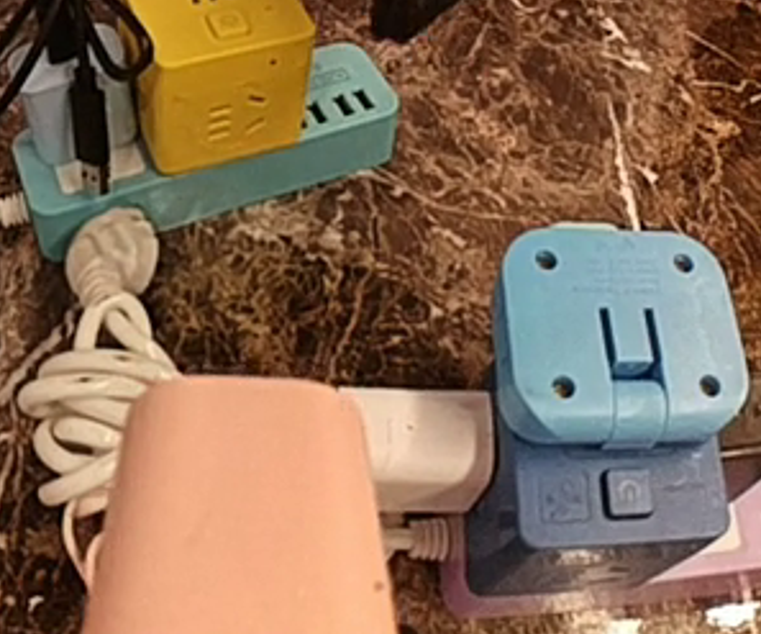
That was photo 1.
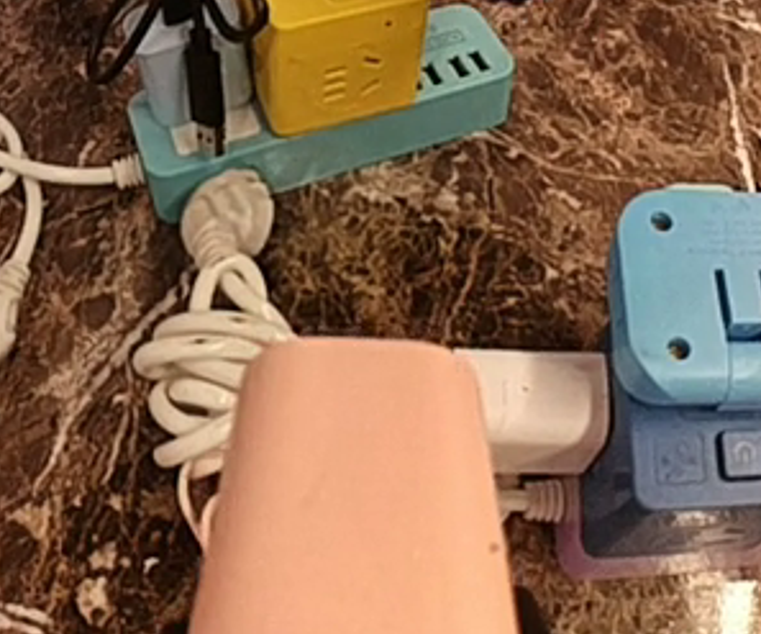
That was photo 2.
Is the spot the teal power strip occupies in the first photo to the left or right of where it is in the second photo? left
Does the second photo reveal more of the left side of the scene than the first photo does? yes
